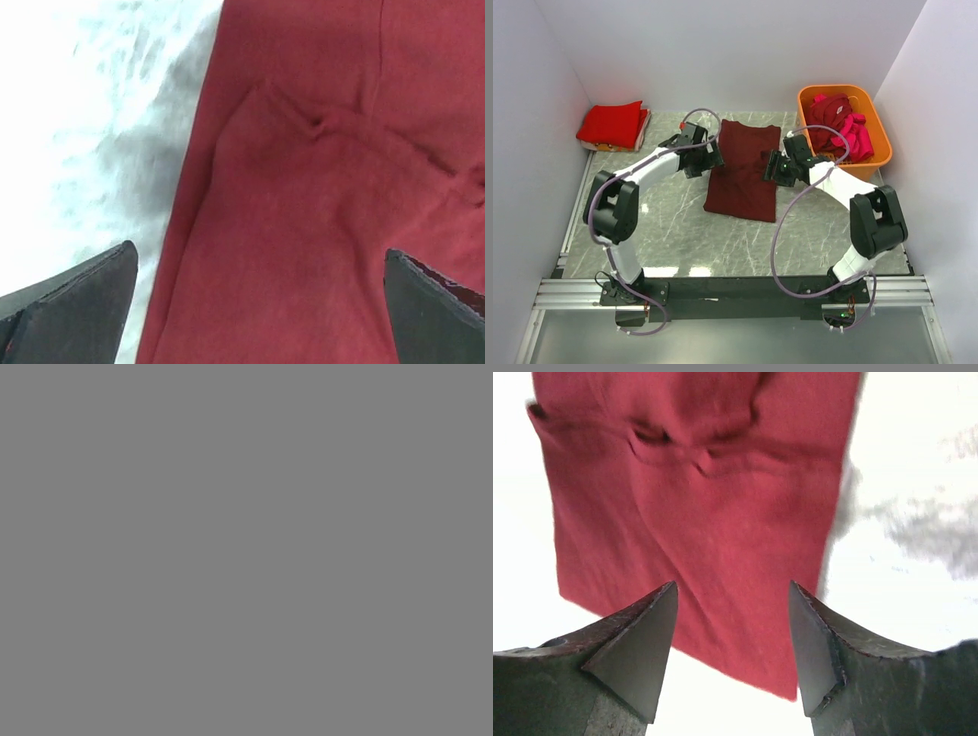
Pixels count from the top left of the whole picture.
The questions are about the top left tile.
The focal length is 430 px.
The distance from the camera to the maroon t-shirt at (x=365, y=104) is twenty-two centimetres.
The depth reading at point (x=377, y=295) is twenty-six centimetres.
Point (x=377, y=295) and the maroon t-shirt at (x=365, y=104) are twelve centimetres apart.
